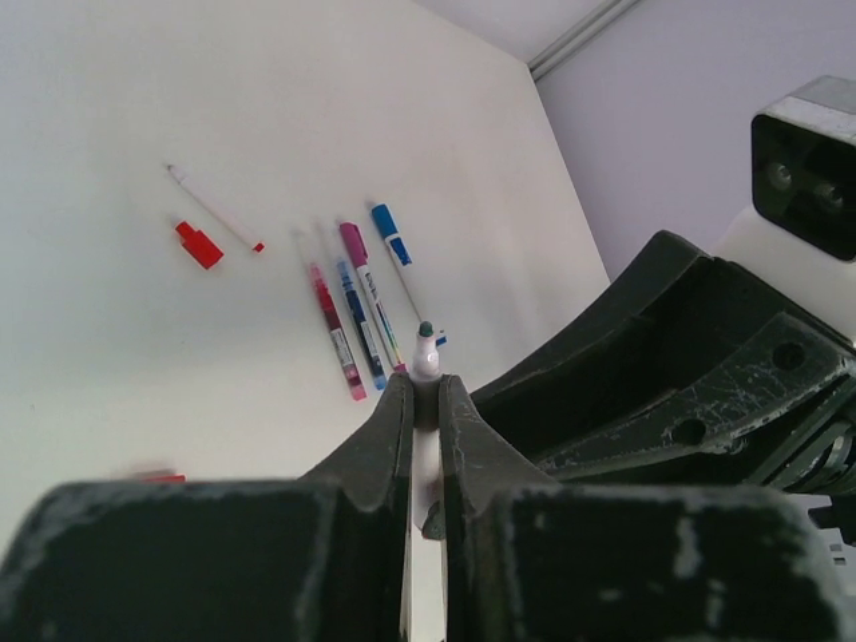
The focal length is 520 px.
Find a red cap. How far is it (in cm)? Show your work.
Position in the image: (197, 244)
Endpoints: (178, 225), (216, 263)
Span in pixels = sqrt((216 - 178)^2 + (263 - 225)^2) = 54 px
True span: about 3.5 cm
Distance from the camera = focal length * true span / span in pixels = 520 * 3.5 / 54 = 33.7 cm
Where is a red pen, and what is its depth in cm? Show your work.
Position in the image: (316, 277)
Endpoints: (301, 234), (360, 399)
Span in pixels = sqrt((360 - 301)^2 + (399 - 234)^2) = 175 px
True span: about 14.4 cm
Distance from the camera = focal length * true span / span in pixels = 520 * 14.4 / 175 = 42.8 cm
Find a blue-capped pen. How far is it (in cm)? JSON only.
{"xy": [381, 214], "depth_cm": 49.1}
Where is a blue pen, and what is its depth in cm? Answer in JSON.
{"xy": [349, 290], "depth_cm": 43.6}
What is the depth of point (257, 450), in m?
0.343
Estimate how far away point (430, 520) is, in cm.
15.4
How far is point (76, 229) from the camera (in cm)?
31.1
